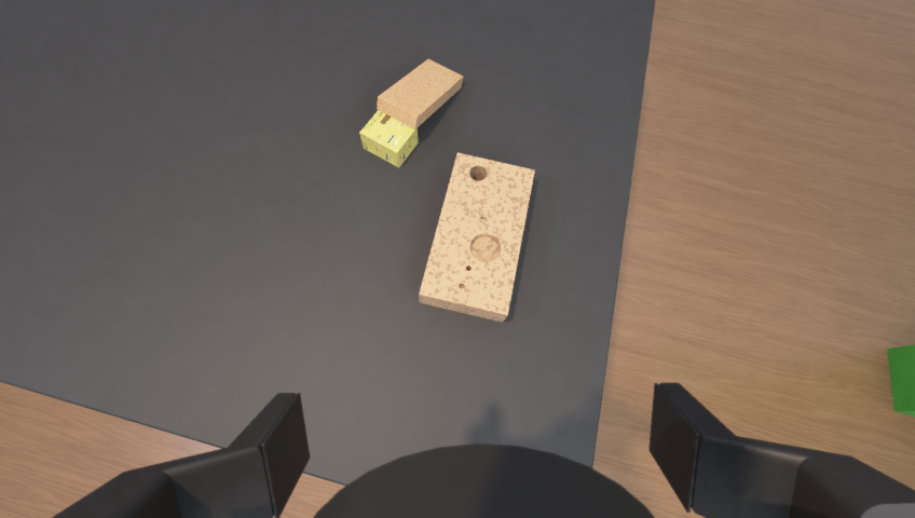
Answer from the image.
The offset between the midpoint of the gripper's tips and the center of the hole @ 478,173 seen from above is 9.6 in.
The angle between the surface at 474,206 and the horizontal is 0°.
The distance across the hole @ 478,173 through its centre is 0.7 in.
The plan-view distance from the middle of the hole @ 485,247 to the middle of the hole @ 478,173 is 3.4 in.
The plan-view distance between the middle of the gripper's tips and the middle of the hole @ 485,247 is 6.3 in.
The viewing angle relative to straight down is 21°.
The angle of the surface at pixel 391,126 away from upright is 90°.
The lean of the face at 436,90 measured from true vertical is 73°.
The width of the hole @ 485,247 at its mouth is 1.2 in.
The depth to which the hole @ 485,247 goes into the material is 0.4 in.
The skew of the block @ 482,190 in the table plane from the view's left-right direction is 77°.
